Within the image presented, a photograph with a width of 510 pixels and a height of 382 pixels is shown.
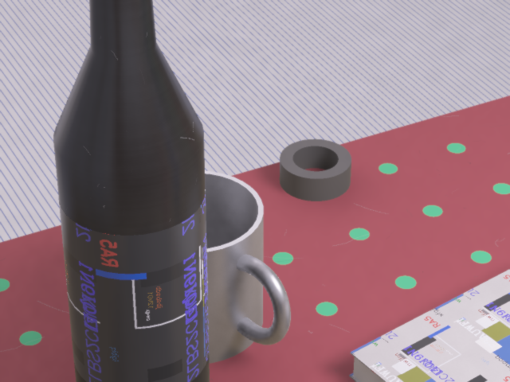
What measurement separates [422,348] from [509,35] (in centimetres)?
218.9

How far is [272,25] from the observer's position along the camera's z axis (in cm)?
299.6

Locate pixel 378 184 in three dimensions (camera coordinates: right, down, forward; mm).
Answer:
(87, -5, 1026)

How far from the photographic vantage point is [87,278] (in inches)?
29.59

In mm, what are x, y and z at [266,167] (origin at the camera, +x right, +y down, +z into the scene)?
(8, -17, 1043)

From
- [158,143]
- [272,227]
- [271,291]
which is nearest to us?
[158,143]

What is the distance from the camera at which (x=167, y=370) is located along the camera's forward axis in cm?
78.3

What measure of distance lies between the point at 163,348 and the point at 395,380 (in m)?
0.14

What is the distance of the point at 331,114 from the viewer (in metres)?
2.72

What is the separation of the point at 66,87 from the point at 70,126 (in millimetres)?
2103

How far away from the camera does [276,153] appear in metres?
2.61

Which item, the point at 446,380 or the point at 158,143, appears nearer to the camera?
the point at 158,143

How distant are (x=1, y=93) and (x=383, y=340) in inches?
79.25

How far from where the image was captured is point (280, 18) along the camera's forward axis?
3.02m

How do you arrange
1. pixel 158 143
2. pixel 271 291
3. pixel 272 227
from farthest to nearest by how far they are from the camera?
pixel 272 227
pixel 271 291
pixel 158 143

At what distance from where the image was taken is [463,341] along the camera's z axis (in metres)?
0.86

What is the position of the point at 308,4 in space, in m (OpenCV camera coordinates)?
(0.113, -0.394, 3.073)

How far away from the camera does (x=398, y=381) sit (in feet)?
2.73

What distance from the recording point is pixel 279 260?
954mm

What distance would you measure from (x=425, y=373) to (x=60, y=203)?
0.783 ft

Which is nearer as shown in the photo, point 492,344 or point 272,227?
point 492,344

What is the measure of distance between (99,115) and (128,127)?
0.051 feet
